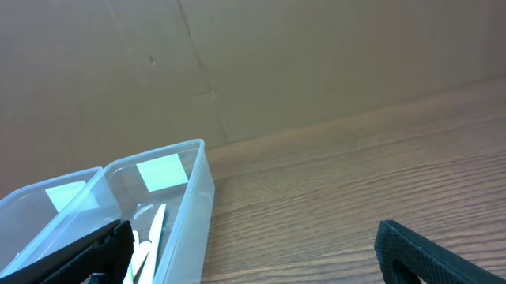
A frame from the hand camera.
Tell me the sideways distance I'd have to cover to line up with the cream knife at (148, 267). Give it in mm. Tell me briefly. -> Approximately 140 millimetres left.
Along the direction of approach, how far does the cream knife at (148, 267) lie ahead of the tips? Give it in mm. Answer in a sentence. -> That'd be 169 millimetres.
Is 1000 millimetres more than the distance from the fingertips to the white label at (162, 170)? -> Yes
